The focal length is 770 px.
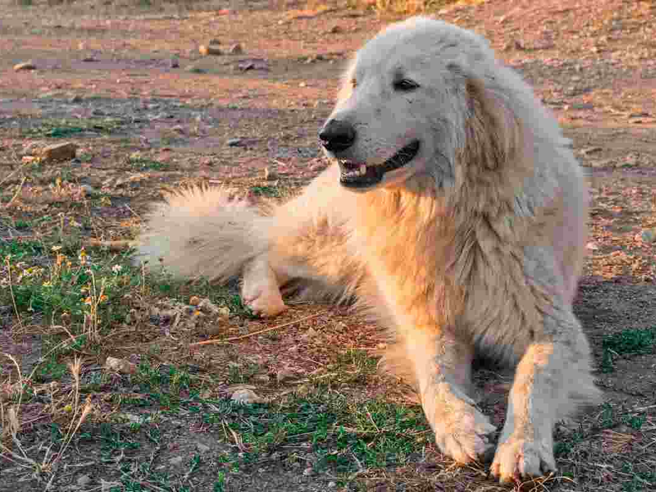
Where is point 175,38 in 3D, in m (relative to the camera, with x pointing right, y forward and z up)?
(-2.71, 13.67, 3.69)

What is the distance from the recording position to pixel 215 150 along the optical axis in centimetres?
676

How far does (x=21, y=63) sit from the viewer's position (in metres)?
11.2

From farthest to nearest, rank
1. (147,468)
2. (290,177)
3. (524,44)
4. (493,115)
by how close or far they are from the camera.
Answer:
(524,44) > (290,177) > (493,115) > (147,468)

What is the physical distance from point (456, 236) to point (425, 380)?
636 mm

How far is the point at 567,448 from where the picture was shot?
262 cm

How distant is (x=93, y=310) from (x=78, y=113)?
17.8 feet

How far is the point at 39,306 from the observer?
3.50 meters

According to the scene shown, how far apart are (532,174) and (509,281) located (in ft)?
1.51

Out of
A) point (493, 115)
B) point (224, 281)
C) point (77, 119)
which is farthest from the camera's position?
point (77, 119)

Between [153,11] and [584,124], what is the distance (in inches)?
506

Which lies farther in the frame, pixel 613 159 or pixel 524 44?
pixel 524 44

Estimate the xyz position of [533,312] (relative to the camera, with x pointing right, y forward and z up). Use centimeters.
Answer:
(84, 312, -27)

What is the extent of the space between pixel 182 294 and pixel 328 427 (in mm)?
1528

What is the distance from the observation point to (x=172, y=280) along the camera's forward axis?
4.15 m

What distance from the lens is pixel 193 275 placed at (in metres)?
4.26

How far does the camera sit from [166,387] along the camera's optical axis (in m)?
2.97

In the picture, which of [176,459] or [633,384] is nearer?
[176,459]

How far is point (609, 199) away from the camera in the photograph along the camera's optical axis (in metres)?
5.45

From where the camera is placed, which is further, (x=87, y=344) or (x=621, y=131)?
(x=621, y=131)

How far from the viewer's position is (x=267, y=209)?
15.6 feet

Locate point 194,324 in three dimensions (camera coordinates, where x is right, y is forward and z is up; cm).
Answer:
(-62, 356, -36)

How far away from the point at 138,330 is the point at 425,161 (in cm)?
146
